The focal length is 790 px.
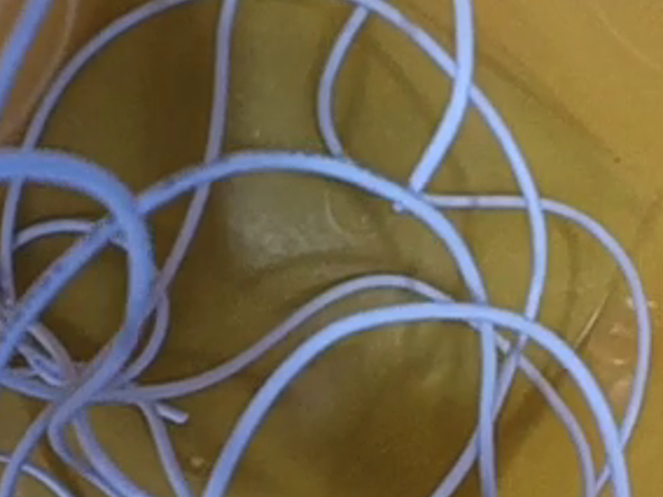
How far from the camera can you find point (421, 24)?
12.0cm

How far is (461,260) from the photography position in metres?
0.126

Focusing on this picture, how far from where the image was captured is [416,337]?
0.424ft

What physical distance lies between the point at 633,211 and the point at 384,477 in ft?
0.204

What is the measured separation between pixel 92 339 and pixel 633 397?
0.273 feet

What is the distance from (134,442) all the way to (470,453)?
0.054 metres

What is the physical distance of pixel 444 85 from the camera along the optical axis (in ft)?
0.405

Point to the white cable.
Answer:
(229, 8)

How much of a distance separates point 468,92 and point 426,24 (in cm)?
1.2

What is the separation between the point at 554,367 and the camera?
0.434 ft

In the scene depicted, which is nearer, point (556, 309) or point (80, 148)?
point (80, 148)

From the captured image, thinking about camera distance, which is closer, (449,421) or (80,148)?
(80,148)

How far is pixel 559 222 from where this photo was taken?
0.132 meters

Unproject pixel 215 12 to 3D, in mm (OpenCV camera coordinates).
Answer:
(-17, -35, 114)

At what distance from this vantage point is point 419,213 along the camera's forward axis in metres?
0.123

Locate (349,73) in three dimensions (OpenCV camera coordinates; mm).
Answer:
(3, -27, 120)

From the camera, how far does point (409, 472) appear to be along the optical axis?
132 millimetres
